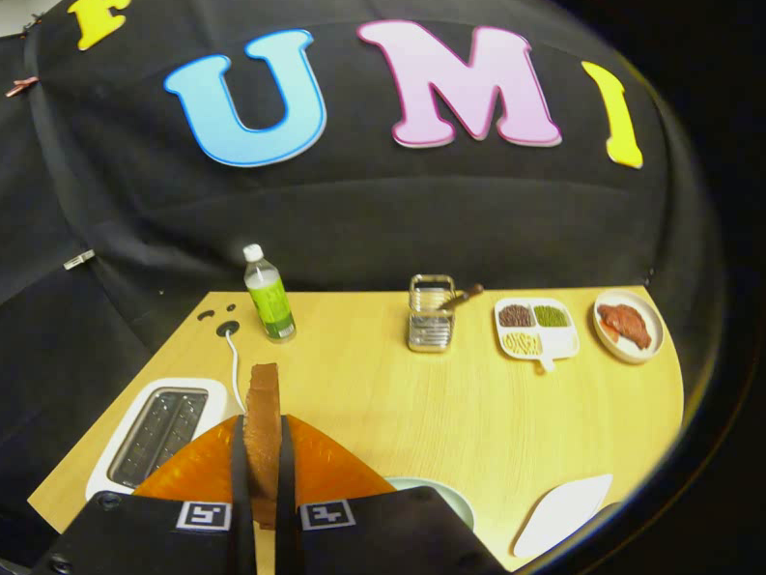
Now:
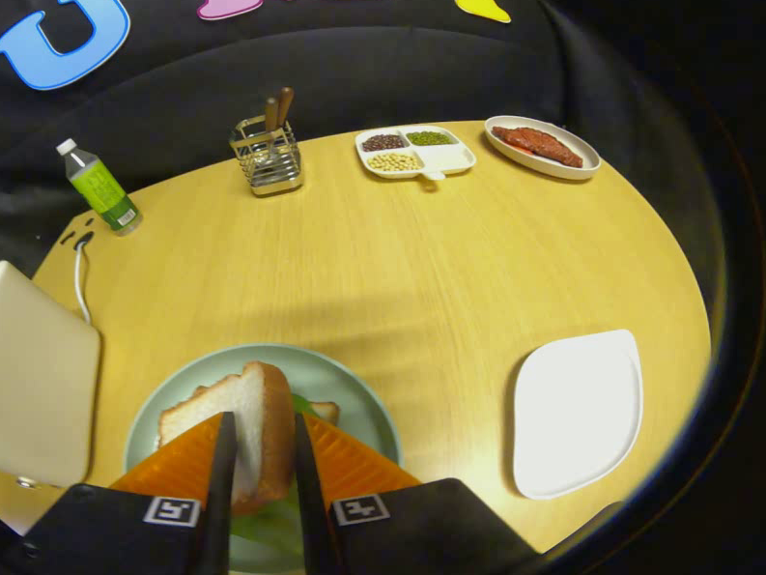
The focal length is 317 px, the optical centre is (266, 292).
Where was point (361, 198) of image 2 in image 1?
[491, 373]
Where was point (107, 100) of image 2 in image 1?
[283, 198]
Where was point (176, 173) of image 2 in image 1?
[325, 284]
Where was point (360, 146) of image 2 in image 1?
[498, 317]
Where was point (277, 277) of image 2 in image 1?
[423, 434]
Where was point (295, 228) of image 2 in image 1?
[440, 391]
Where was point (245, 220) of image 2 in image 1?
[400, 371]
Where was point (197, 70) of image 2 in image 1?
[378, 198]
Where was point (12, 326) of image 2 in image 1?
hidden
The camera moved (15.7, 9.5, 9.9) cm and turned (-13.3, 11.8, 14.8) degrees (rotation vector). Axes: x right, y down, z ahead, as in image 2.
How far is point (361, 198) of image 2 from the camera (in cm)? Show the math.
Match in image 1: (491, 373)
Lens distortion: too large to triangulate
Estimated depth ≈ 36.5 cm
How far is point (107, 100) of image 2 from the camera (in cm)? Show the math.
Match in image 1: (283, 198)
Lens distortion: too large to triangulate
Estimated depth ≈ 47.2 cm
